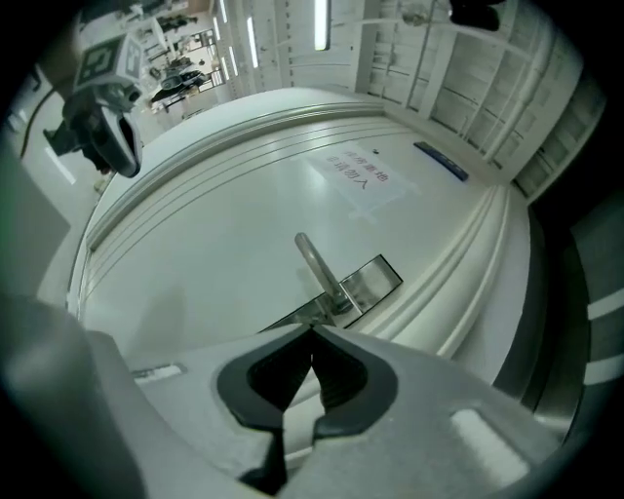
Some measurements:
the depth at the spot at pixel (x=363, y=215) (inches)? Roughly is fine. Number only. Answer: 13
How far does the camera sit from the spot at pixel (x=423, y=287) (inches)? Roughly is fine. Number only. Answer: 8
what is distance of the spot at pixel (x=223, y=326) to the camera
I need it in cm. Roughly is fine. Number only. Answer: 22
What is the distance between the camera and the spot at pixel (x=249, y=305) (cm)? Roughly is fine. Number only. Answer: 23
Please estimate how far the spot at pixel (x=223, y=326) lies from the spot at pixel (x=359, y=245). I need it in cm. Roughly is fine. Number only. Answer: 29
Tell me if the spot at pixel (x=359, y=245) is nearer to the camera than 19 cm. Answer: Nope
